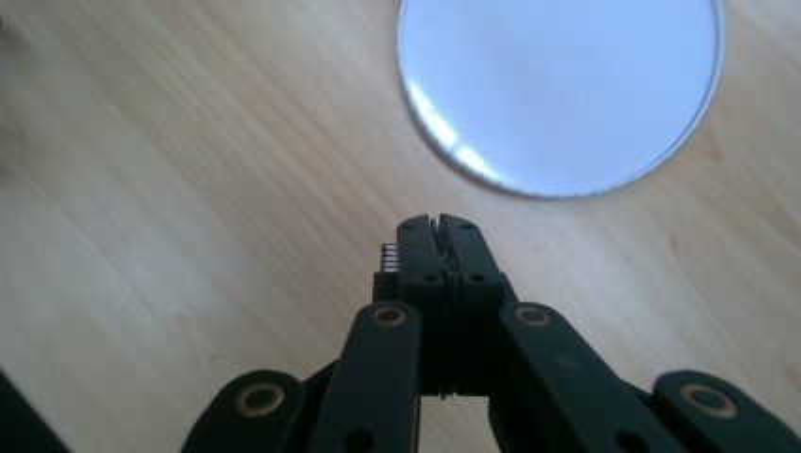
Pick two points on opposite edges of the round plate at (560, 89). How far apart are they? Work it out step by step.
Physical size ≈ 15.9 cm
Opposite edges: (409, 98), (709, 98)
Apparent size = 709 - 409 = 300 px
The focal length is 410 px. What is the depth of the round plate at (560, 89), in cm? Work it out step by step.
Distance = focal length * physical size / apparent size = 410 * 15.9 / 300 = 21.7 cm
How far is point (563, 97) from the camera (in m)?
0.218
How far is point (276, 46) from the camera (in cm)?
23.2
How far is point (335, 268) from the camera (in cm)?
22.9
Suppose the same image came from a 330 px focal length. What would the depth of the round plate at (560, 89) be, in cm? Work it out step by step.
Distance = focal length * physical size / apparent size = 330 * 15.9 / 300 = 17.5 cm
